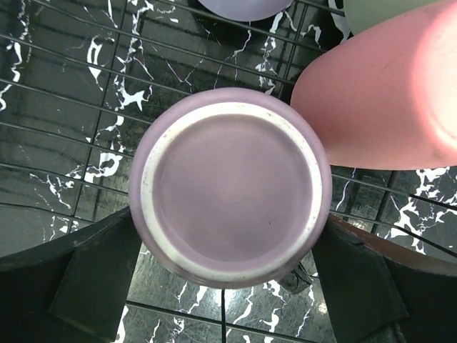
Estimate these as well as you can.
### One statement says the salmon pink cup at x=378, y=93 is right of the image centre; another says it is left. Which should be accepted, the first or the second?
the first

### If this photo were mirrored by mistake, on which side of the salmon pink cup at x=378, y=93 would the dusty mauve cup at x=230, y=187 appear, right or left?
right

### In top-left-origin pixel coordinates, is the y of the dusty mauve cup at x=230, y=187 minus the y of the salmon pink cup at x=378, y=93 positive or negative?
positive

